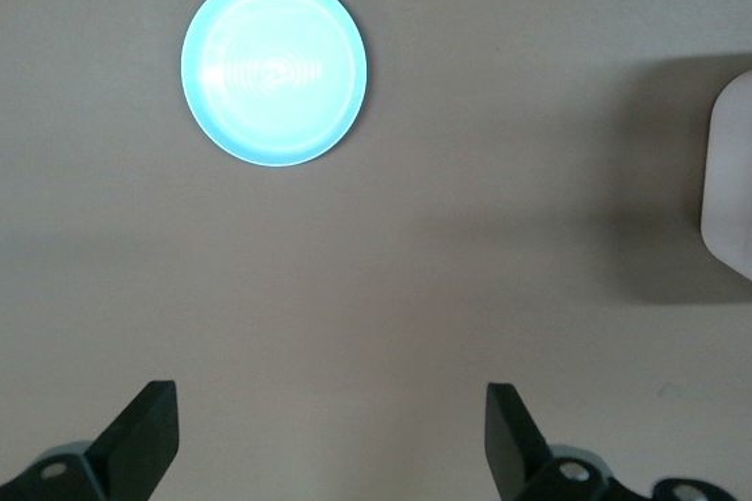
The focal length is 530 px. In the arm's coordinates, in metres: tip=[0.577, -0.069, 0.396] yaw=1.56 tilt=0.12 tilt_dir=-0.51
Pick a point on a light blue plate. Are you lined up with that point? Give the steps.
Light blue plate: at (273, 53)
Where the gripper would land: (375, 201)
Gap right in the picture: about -0.100 m
Gap up in the picture: about 0.152 m
Picture right, in the arm's axes = (cos(yaw), sin(yaw)) = (cos(1.56), sin(1.56)) = (0.011, 1.000)
Picture up, in the arm's axes = (-sin(yaw), cos(yaw)) = (-1.000, 0.011)
Move = gap right * picture right + gap up * picture up = -0.100 * (0.011, 1.000) + 0.152 * (-1.000, 0.011) = (-0.153, -0.098) m
Target = tip + move = (0.577, -0.069) + (-0.153, -0.098) = (0.424, -0.167) m
Distance to move = sqrt((-0.153)^2 + (-0.098)^2) = 0.182 m
Lined up (within 0.02 m)? 0.182 >= 0.02, so no
